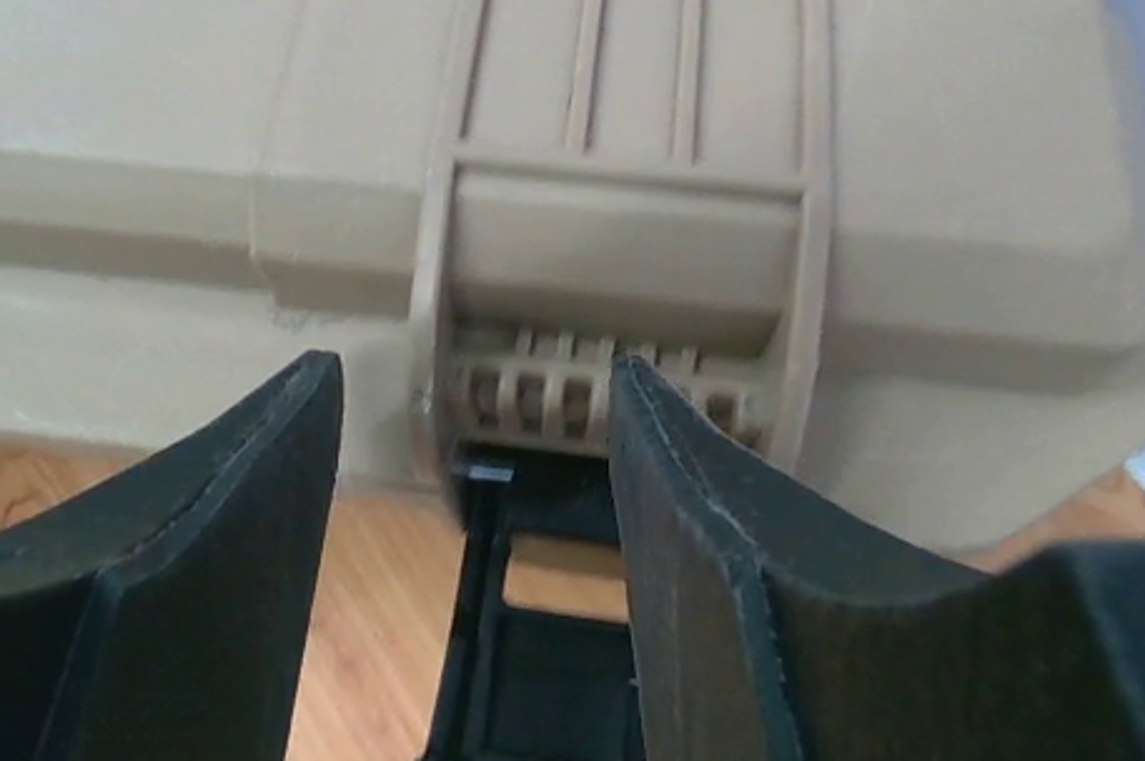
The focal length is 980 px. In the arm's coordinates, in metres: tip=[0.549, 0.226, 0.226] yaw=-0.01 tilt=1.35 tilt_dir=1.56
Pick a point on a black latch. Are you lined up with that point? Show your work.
Black latch: pixel (534, 744)
Spot straight below the gripper: (474, 405)
Error right in the image ~ 0.010 m
Error up in the image ~ -0.050 m
Image right, in the arm's axes = (cos(yaw), sin(yaw)) = (cos(-0.01), sin(-0.01)) = (1.000, -0.010)
Image up, in the arm's axes = (-sin(yaw), cos(yaw)) = (0.010, 1.000)
Move = error right * image right + error up * image up = 0.010 * (1.000, -0.010) + (-0.050) * (0.010, 1.000) = (0.009, -0.050) m
Target = tip + move = (0.549, 0.226) + (0.009, -0.050) = (0.558, 0.176) m
Distance to move = sqrt(0.009**2 + (-0.050)**2) = 0.051 m
Lined up (within 0.02 m)? 0.051 >= 0.02, so no
